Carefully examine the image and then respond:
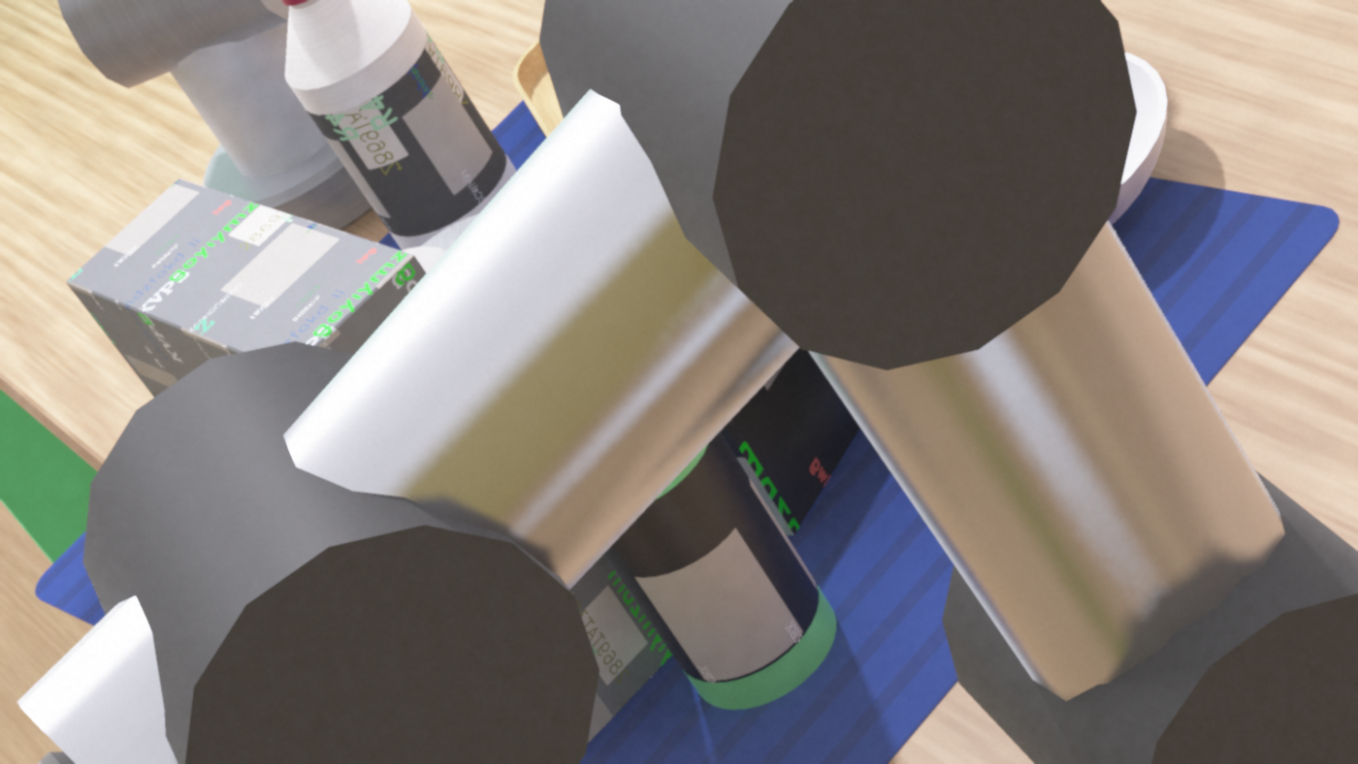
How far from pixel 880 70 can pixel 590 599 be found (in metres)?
0.517

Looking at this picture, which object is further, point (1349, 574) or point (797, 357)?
point (797, 357)

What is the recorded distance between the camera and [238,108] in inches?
61.18

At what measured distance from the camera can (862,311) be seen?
696 mm

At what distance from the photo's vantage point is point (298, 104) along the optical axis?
5.128ft

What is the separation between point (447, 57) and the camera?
1.667 m

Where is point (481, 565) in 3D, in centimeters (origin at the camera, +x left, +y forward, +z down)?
(4.6, 73.4, 4.3)

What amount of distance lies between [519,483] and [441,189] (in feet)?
2.512

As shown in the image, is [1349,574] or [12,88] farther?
[12,88]

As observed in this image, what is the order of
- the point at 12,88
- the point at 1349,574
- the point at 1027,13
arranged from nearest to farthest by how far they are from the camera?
the point at 1027,13, the point at 1349,574, the point at 12,88

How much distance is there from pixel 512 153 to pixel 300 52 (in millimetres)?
140

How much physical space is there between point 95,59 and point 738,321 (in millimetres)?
877

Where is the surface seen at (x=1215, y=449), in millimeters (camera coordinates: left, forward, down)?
(-135, 787, 17)

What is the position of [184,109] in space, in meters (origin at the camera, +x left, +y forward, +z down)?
(0.282, 1.777, -0.156)

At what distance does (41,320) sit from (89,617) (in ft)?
0.966

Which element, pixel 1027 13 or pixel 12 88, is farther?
pixel 12 88

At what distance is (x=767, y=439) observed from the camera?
1198mm

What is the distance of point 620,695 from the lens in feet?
3.871

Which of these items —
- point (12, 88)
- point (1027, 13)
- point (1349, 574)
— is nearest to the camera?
point (1027, 13)

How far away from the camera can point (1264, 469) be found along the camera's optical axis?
3.645ft

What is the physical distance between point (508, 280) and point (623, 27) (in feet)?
0.212

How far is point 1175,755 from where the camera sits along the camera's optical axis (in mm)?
784

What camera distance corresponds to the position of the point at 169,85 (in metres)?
1.812
